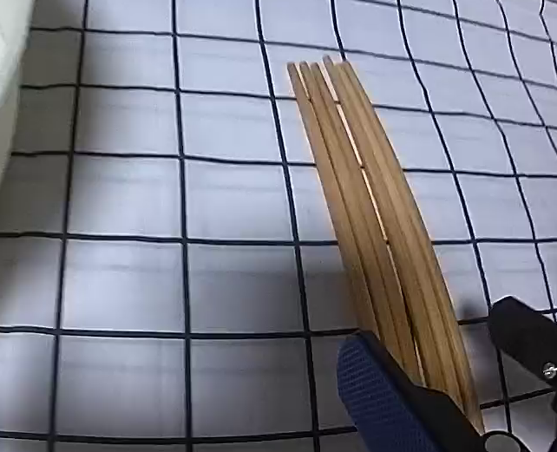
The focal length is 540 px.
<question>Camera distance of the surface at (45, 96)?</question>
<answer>about 221 millimetres</answer>
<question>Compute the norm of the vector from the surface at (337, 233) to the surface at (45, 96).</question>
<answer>about 145 millimetres</answer>
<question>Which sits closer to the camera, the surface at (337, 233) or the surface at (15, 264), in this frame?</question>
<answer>the surface at (15, 264)</answer>
